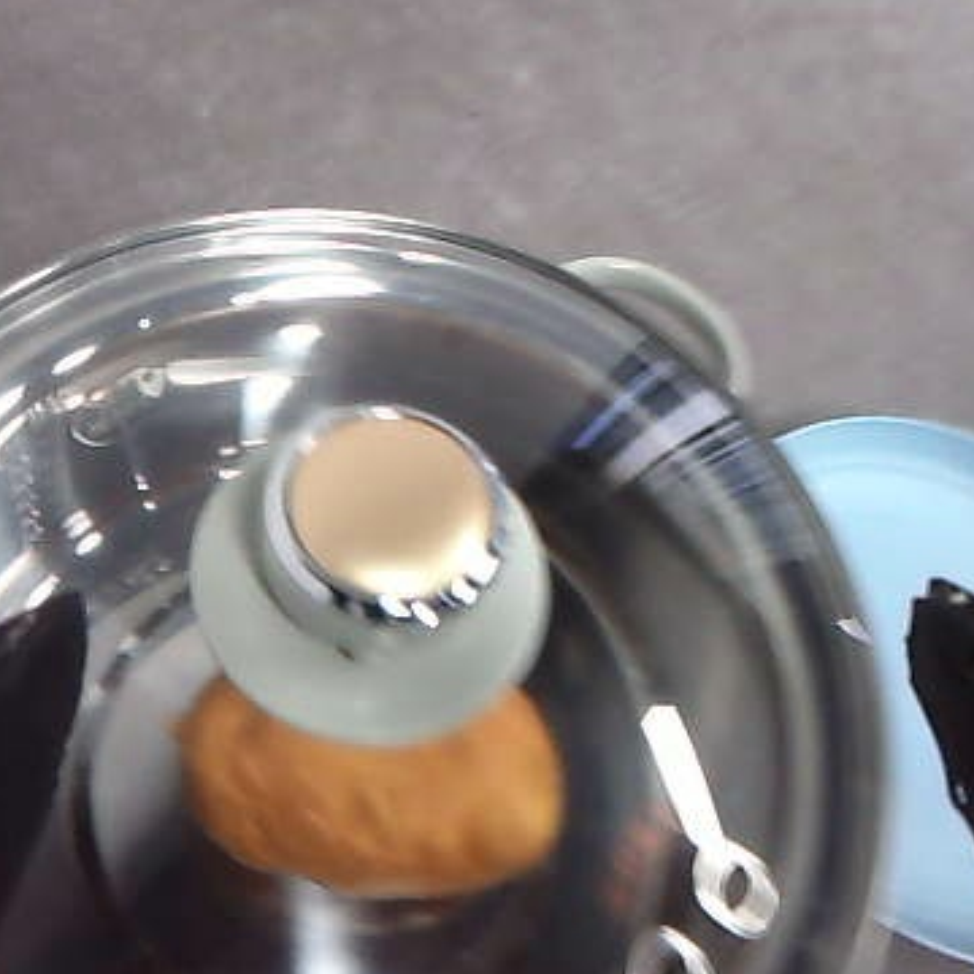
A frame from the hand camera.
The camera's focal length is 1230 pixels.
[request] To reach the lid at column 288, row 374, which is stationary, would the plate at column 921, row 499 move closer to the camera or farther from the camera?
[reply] closer
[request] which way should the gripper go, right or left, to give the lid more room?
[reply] right
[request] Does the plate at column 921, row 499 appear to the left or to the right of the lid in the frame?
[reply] right
